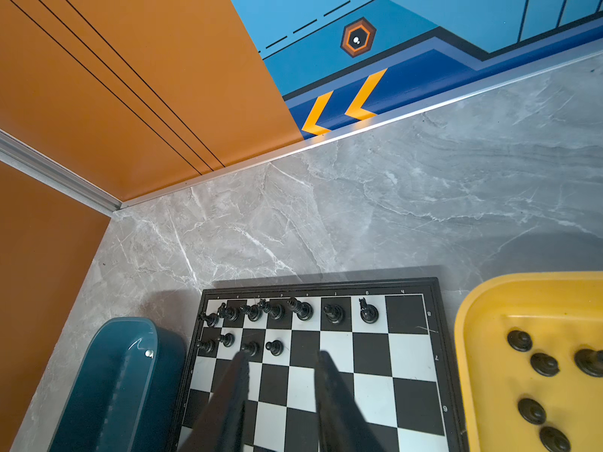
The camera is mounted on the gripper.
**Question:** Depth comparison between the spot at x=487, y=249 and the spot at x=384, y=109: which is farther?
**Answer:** the spot at x=384, y=109

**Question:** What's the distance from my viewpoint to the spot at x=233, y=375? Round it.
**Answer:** about 3 inches

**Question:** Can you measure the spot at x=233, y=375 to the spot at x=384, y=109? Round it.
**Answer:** about 18 inches

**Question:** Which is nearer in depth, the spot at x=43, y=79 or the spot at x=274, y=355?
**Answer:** the spot at x=274, y=355

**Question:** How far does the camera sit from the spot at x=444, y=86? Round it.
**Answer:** about 16 inches

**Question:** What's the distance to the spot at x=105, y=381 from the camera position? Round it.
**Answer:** about 15 inches

